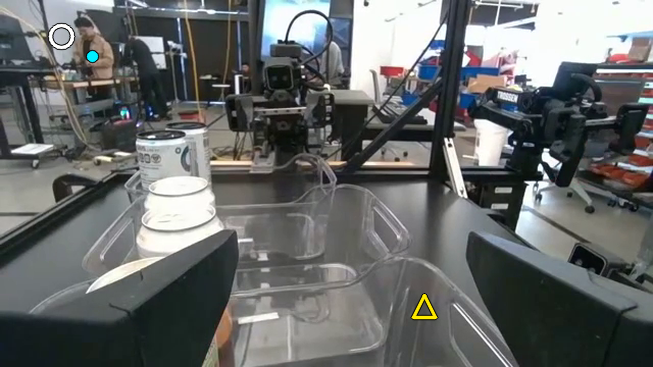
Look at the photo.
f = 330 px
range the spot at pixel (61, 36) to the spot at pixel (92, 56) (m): 0.47
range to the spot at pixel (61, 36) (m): 3.80
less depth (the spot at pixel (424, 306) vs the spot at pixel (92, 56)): spot at pixel (424, 306)
